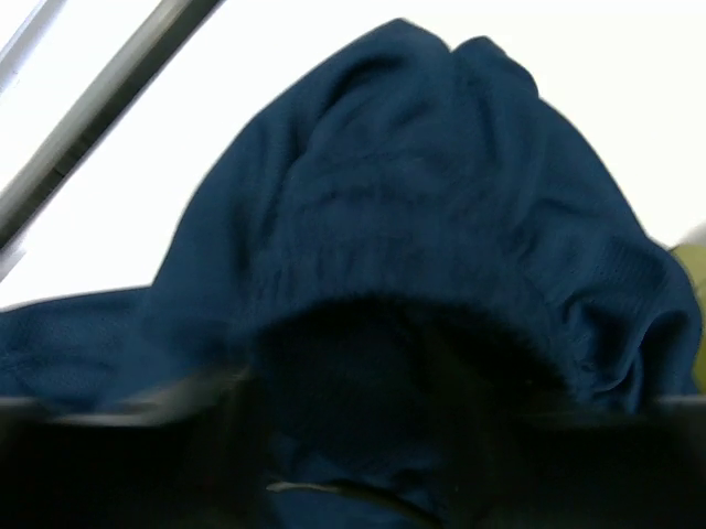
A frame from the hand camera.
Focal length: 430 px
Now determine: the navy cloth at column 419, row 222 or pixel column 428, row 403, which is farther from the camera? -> pixel column 428, row 403
